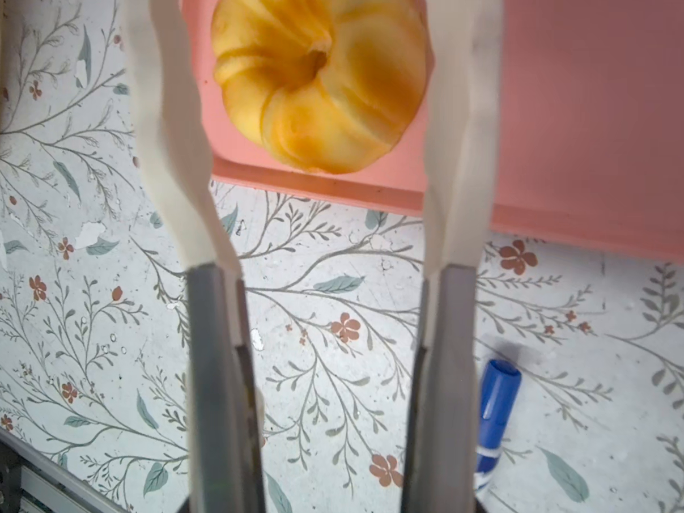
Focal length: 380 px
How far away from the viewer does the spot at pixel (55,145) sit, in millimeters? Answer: Around 257 mm.
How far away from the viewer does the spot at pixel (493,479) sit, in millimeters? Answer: Around 184 mm.
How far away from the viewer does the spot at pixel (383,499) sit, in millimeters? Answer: Around 206 mm.
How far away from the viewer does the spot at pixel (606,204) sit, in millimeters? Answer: Around 152 mm.
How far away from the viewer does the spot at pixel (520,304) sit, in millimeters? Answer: Around 170 mm.
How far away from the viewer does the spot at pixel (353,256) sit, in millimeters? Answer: Around 194 mm.
